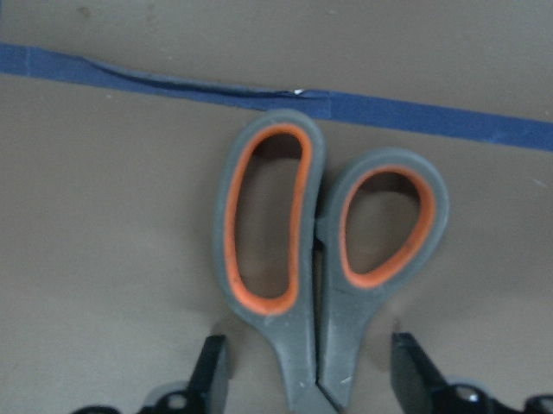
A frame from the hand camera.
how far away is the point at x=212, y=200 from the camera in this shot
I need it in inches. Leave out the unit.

5.6

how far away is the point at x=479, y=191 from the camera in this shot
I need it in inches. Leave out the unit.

5.6

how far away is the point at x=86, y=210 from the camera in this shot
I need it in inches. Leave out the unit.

5.5

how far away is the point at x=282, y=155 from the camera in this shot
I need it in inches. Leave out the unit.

5.5

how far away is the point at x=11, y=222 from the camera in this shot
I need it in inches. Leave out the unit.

5.5

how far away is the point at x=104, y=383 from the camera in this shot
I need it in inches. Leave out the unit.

5.9

